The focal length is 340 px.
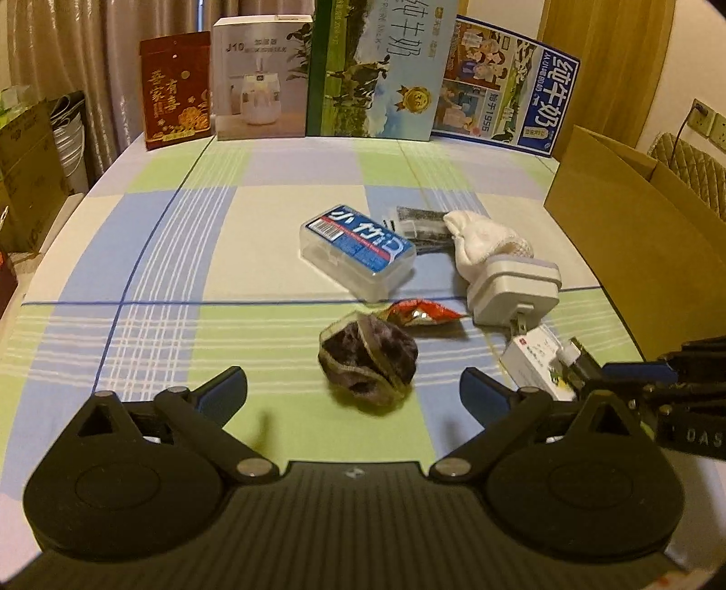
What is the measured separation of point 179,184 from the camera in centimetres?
35.4

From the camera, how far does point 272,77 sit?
0.393m

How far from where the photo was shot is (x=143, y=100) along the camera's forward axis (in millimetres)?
356

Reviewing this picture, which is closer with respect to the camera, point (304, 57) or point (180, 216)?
point (180, 216)

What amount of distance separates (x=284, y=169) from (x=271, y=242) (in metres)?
0.142

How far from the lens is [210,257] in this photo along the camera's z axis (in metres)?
0.275

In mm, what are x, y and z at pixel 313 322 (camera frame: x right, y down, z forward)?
(-29, 24, 241)

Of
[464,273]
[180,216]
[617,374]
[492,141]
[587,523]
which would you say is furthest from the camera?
[492,141]

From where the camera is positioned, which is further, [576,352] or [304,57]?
[304,57]

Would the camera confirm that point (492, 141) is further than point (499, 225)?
Yes

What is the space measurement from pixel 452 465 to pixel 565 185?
0.427 m

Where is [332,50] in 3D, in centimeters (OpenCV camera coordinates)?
(-3.0, -32.5, 38.0)

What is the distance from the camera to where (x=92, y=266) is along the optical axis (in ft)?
0.815

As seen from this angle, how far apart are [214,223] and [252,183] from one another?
82 millimetres

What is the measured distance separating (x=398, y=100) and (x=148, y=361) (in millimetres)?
468

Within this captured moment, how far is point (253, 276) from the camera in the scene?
26.5cm

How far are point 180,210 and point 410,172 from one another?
286 mm

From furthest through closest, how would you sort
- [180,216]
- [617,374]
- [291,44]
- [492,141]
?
1. [492,141]
2. [291,44]
3. [180,216]
4. [617,374]

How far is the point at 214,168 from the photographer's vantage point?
1.264 ft

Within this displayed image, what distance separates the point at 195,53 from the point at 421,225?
39.0 centimetres

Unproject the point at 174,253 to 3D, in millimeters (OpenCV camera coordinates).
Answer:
(-162, -32, 274)

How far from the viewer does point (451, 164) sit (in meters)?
0.461

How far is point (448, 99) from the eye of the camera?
495 mm
